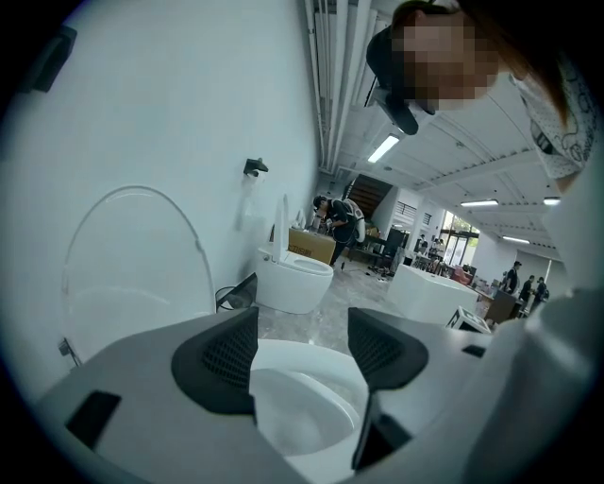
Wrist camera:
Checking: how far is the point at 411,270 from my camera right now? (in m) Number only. 1.79
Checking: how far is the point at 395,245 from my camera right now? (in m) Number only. 4.22
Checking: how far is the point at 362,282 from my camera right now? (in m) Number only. 2.50
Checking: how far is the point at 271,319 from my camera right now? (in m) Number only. 1.05
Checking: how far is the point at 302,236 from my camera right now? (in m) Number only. 1.74
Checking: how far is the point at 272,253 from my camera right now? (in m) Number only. 1.08
